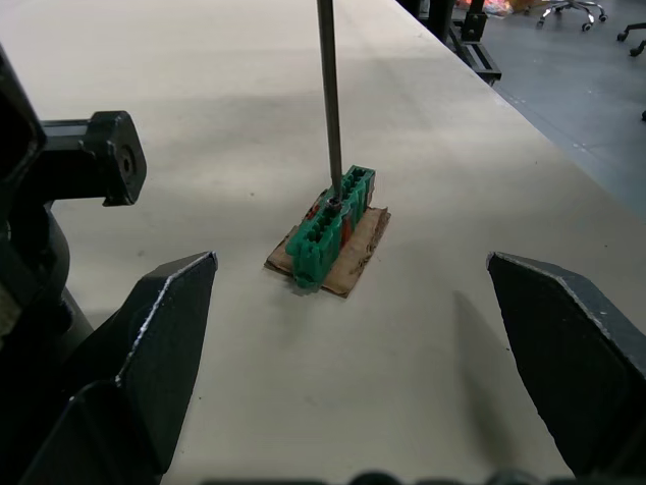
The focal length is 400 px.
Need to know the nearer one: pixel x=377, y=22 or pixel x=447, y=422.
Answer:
pixel x=447, y=422
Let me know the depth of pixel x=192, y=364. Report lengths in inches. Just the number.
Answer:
3.3
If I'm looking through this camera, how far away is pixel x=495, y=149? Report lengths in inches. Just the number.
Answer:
7.2
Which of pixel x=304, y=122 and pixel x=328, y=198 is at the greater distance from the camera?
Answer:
pixel x=304, y=122
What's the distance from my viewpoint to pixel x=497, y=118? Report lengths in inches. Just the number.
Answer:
8.1
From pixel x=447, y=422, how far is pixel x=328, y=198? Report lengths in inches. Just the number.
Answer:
2.7
